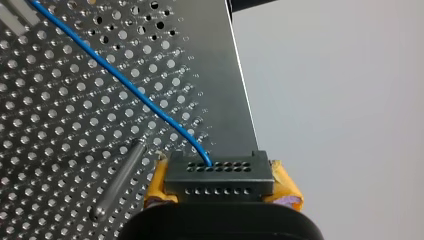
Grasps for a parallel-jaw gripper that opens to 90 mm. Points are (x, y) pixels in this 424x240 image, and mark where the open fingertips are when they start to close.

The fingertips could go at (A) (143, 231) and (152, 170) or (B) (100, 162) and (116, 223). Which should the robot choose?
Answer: B

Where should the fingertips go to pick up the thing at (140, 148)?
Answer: [[104, 224], [116, 163]]

